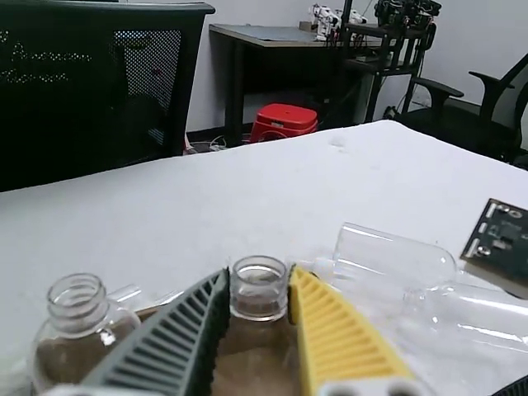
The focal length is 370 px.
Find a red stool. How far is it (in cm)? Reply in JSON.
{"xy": [279, 121], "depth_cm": 159.4}
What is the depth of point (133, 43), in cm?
46.2
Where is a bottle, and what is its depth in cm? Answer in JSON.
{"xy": [87, 323], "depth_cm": 13.3}
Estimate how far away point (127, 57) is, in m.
0.476
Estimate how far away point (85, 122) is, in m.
0.508
